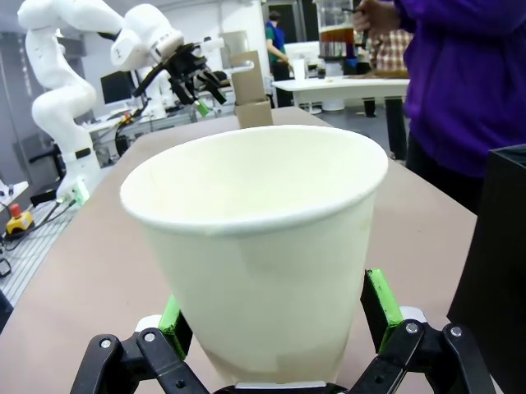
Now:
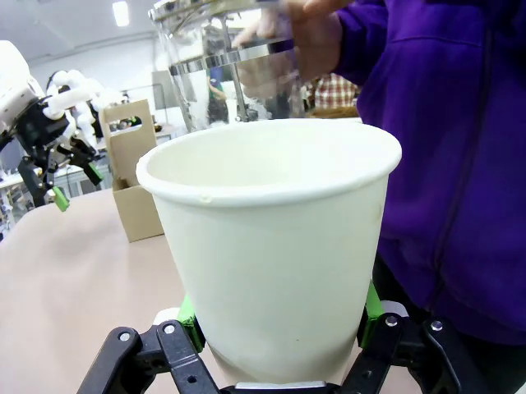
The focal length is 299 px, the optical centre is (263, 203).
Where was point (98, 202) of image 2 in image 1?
[206, 126]
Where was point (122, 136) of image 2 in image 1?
[239, 74]
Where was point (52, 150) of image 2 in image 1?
[194, 77]
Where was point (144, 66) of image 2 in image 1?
[211, 27]
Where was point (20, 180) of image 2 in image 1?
[105, 126]
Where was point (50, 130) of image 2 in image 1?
[197, 63]
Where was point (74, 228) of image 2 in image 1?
[194, 139]
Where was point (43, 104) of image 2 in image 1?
[192, 48]
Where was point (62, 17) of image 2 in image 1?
out of view
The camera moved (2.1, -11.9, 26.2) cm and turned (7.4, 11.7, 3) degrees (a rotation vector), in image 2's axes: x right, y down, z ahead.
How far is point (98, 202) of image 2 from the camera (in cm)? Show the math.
In image 1: (206, 126)
Lens distortion: too large to triangulate
Depth by eye ≈ 68.6 cm
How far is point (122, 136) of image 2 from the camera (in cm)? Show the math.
In image 1: (239, 74)
Lens distortion: too large to triangulate
Depth by eye ≈ 48.7 cm
